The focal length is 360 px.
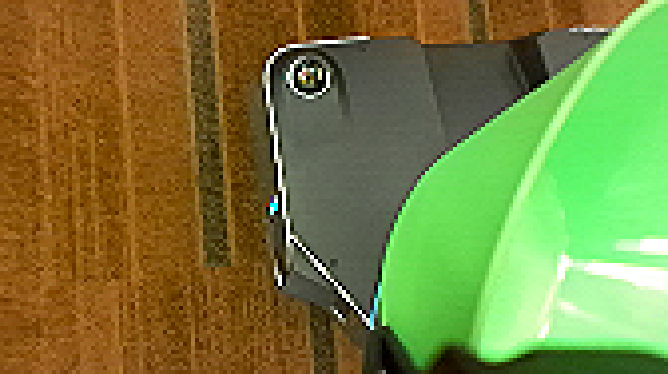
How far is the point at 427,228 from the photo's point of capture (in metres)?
0.130

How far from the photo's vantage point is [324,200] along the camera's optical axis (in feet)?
1.419

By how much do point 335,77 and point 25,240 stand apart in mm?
613

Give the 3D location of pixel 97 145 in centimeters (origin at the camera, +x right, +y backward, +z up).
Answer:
(-43.8, -66.7, 7.8)

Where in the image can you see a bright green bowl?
[558,228]

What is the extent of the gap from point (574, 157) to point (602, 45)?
0.234ft

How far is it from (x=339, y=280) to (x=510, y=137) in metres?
0.327

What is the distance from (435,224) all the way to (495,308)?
65mm

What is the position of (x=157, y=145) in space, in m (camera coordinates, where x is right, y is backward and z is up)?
(-0.337, -0.687, 0.080)

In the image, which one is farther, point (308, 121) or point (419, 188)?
point (308, 121)

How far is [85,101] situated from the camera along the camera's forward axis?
669 millimetres

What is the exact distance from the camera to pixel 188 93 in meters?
0.706

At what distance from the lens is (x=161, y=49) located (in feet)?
2.309

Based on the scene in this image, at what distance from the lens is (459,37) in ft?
2.797

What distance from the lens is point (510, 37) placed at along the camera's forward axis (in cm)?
88.7

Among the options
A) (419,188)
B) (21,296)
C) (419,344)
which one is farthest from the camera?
(21,296)

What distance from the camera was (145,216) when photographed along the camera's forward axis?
672 millimetres
